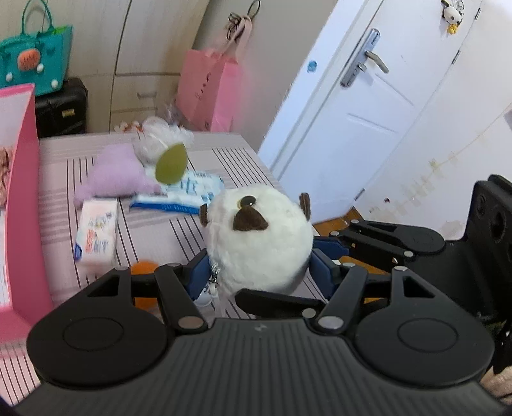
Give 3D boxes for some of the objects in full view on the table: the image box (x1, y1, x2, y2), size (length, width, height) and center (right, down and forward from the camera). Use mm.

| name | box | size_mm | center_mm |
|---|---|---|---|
| purple star plush | [74, 144, 161, 207] | [107, 84, 36] | [-181, -39, 265] |

